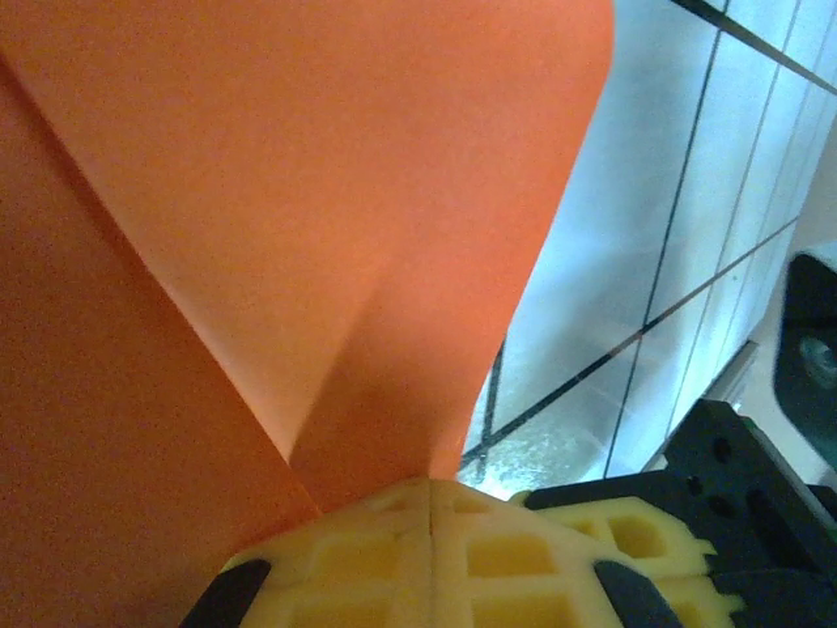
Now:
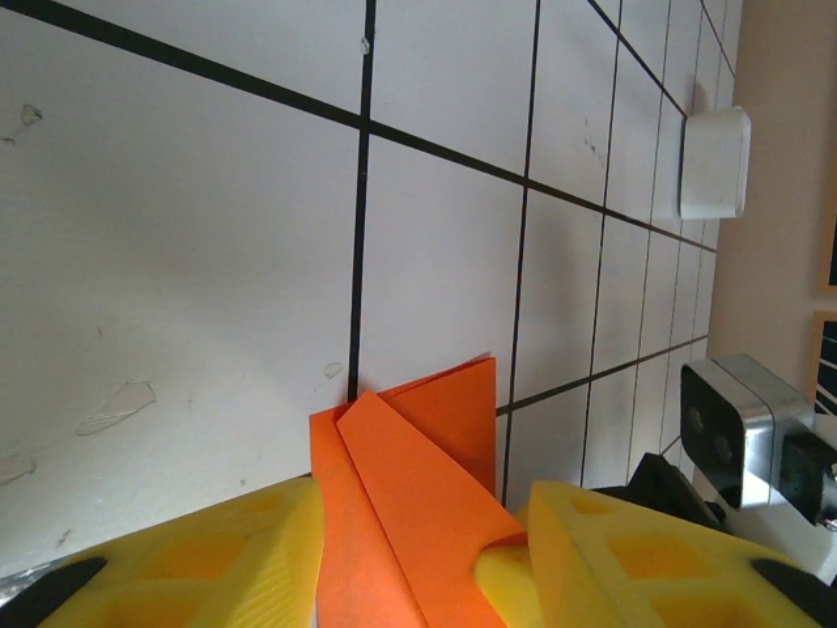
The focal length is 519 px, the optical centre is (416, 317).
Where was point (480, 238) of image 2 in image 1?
out of view
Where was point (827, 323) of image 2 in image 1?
out of view
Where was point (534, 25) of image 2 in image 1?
out of view
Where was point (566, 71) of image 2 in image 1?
out of view
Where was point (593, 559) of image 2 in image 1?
on the gripper
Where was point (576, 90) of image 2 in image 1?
out of view
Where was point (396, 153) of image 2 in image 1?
out of view
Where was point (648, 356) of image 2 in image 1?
[792, 62]
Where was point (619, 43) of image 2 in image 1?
out of view
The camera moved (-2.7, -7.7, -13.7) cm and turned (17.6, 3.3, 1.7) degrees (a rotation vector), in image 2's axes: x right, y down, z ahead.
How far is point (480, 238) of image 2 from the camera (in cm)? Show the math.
Match in image 1: out of view, so can't triangulate
Depth ≈ 20.0 cm
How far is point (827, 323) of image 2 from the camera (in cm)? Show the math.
Match in image 1: out of view, so can't triangulate
Depth ≈ 59.5 cm
